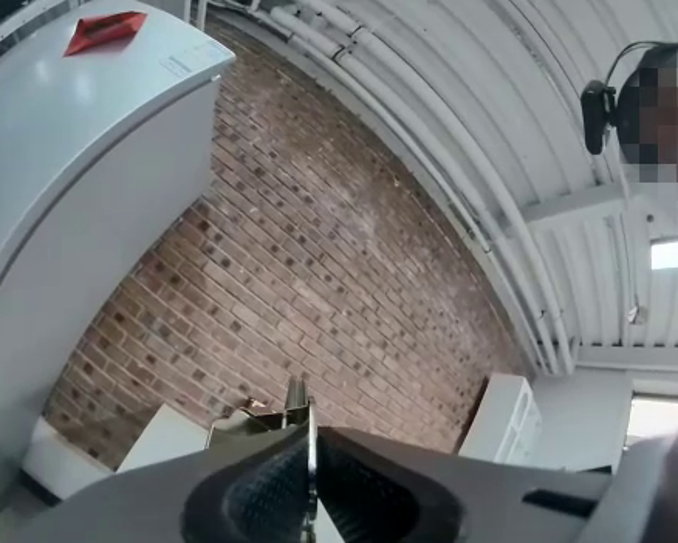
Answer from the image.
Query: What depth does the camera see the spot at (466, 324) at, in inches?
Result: 60.9 in
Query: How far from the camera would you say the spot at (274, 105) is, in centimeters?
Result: 111.8 cm
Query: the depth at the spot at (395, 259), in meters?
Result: 1.294 m
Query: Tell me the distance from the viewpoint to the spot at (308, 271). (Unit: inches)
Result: 40.2 in
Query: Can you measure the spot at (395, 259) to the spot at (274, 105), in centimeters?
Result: 105.8 cm
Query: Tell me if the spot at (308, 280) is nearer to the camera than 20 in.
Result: No
